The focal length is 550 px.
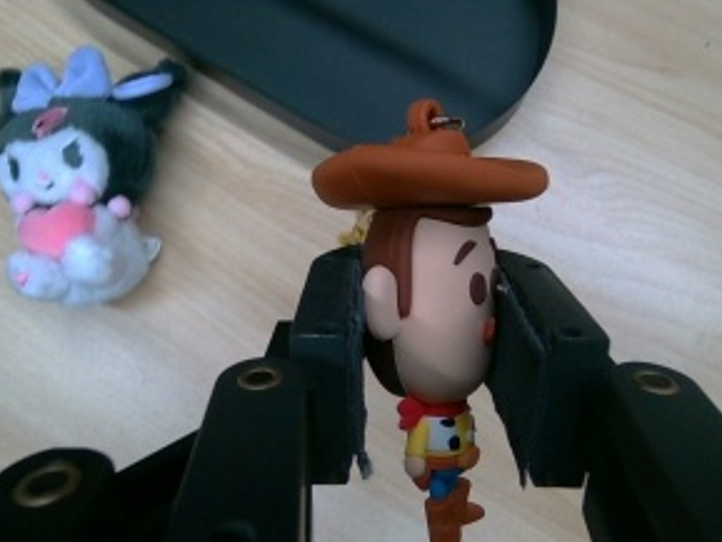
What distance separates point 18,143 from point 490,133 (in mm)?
221

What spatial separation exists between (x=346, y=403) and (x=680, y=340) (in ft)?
0.819

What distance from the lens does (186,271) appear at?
283mm

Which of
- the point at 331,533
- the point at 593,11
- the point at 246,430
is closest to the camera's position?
the point at 246,430

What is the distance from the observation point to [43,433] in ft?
0.903

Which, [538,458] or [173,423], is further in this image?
[173,423]

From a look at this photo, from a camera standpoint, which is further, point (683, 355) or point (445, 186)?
point (683, 355)

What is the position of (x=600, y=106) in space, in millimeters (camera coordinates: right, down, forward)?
(128, -88, 285)

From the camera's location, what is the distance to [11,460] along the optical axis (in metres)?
0.274

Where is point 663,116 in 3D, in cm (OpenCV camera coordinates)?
(16.1, -8.3, 28.2)

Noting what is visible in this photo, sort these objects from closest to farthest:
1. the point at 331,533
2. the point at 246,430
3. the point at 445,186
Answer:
the point at 246,430 → the point at 445,186 → the point at 331,533

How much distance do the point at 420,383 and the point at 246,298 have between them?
0.659ft

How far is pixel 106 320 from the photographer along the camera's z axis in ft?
0.924

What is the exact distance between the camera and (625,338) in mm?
268

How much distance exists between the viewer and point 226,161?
290 mm

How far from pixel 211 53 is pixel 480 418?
23.9cm

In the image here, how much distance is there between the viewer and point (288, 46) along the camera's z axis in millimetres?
295

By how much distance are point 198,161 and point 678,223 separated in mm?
253

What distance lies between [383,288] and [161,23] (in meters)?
0.275

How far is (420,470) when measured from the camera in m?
0.092

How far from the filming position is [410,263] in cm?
9.0

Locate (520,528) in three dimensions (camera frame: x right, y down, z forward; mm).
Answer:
(78, 125, 259)

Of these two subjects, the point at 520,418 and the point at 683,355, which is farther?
the point at 683,355
